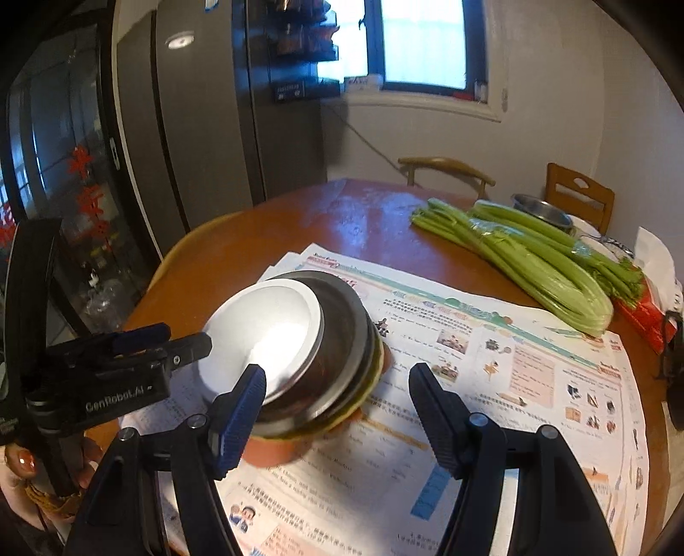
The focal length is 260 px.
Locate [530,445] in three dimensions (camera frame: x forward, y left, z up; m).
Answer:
(0.059, -0.063, -0.048)

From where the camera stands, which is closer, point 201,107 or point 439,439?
point 439,439

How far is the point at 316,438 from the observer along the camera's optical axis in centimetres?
19.8

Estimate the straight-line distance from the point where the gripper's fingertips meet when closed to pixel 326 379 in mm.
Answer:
34

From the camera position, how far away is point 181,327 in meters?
0.30

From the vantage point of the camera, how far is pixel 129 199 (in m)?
1.17

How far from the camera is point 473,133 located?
0.98 meters

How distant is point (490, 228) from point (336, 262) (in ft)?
0.84

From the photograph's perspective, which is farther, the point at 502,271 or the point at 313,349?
the point at 502,271

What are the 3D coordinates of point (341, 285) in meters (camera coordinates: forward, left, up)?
(0.206, -0.001, 0.010)

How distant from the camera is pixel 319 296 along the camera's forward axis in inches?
7.96

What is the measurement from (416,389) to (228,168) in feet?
3.27

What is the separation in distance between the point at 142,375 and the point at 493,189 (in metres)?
1.48

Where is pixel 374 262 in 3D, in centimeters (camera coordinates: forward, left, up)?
(39.0, -5.3, 5.5)

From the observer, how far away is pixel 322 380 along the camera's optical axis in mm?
158

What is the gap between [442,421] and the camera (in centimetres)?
7.8

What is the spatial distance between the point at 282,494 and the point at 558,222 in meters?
0.70

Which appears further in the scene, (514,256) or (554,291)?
(514,256)

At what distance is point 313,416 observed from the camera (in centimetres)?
14.8

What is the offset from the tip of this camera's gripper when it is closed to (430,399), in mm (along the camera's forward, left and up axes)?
(-39, -33, -2)

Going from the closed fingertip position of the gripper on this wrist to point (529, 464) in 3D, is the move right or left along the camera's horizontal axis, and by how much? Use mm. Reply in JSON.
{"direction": "right", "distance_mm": 60}

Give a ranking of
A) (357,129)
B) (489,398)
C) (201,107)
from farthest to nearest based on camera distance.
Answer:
(357,129) > (201,107) > (489,398)

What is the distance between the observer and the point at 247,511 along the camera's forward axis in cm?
14.6

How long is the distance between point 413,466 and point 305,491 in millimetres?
88

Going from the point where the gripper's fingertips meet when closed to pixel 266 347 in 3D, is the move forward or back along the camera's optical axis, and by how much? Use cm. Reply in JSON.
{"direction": "forward", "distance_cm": 7.1}

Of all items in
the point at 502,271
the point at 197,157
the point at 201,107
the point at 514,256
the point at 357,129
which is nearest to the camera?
the point at 514,256

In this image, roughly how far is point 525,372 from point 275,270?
0.36 m
